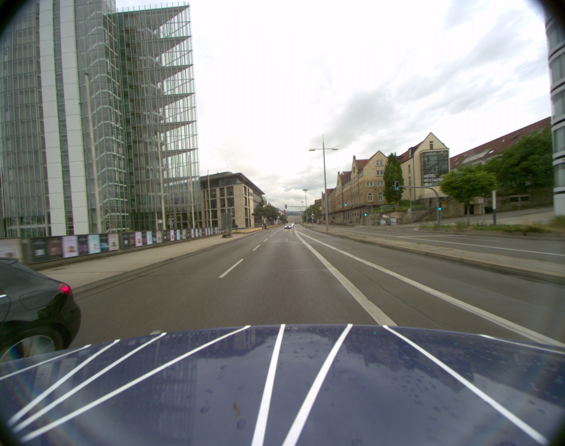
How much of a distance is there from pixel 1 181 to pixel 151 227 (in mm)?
45260

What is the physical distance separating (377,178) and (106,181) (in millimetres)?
71966

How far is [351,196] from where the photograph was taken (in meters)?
68.4

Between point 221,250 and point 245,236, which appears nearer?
point 221,250

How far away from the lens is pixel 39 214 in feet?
161

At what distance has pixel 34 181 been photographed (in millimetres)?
48994

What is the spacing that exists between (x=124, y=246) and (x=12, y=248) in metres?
4.57

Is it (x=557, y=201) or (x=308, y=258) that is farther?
(x=557, y=201)

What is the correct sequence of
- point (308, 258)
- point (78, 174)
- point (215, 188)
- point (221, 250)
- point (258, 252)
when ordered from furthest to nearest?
point (215, 188) > point (78, 174) > point (221, 250) > point (258, 252) > point (308, 258)

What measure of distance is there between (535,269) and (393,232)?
825 inches

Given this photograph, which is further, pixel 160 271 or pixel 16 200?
pixel 16 200

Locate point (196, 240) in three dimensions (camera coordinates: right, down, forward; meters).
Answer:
(-8.58, 1.56, 19.61)

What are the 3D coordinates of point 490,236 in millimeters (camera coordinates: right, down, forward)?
(17175, 927, 16450)

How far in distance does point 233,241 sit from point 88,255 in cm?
1118

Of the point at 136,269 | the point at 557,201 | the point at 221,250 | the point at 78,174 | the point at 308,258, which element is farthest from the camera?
the point at 78,174

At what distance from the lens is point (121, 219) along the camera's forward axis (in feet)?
159

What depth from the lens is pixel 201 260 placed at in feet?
32.0

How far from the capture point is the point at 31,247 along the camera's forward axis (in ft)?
22.0

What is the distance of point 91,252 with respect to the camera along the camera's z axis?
886 centimetres

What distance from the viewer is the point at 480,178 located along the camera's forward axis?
1875 centimetres

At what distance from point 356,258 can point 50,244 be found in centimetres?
1186

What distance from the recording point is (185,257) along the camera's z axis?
10079 millimetres

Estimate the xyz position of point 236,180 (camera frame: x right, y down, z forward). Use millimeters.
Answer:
(-16402, -15375, 68694)
